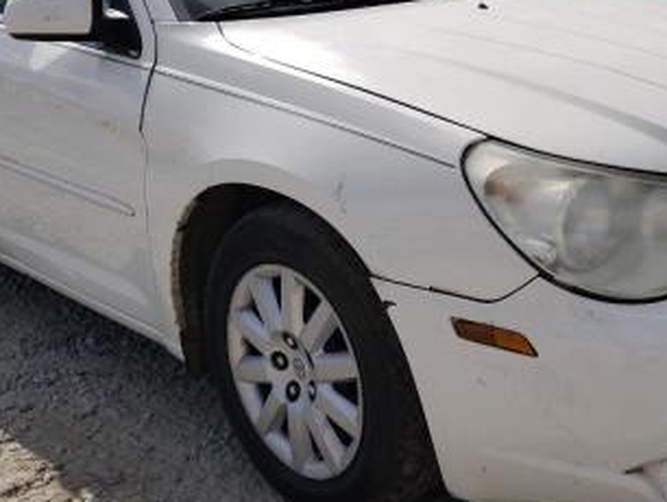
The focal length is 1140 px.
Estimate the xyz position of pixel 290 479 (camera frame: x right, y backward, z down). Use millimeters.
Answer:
(-101, -2862, 557)

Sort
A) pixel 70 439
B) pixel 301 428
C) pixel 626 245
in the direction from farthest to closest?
pixel 70 439 > pixel 301 428 > pixel 626 245

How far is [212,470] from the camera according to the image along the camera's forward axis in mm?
3183

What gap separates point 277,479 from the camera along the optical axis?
2.92 metres

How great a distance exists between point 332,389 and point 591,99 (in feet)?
2.94

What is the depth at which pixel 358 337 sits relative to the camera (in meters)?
2.48

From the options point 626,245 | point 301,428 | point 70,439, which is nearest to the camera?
point 626,245

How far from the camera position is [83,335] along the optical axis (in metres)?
4.18

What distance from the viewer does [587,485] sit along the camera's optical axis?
222 centimetres

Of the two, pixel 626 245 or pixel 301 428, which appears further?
pixel 301 428

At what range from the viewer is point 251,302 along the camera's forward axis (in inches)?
112

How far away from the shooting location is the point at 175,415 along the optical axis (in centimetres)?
353

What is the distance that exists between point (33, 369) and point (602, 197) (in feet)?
7.77

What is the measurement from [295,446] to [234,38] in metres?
1.02

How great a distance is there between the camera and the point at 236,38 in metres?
2.87

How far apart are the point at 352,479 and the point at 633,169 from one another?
3.25 ft

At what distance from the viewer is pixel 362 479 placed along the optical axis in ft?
8.58

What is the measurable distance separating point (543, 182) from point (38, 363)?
232cm

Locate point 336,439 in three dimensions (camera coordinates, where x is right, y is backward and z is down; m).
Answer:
(0.01, -2.70, 0.44)

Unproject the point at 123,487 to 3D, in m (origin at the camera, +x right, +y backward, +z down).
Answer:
(-0.56, -3.15, 0.63)

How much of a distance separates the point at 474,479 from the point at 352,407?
0.37 m

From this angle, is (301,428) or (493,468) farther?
(301,428)
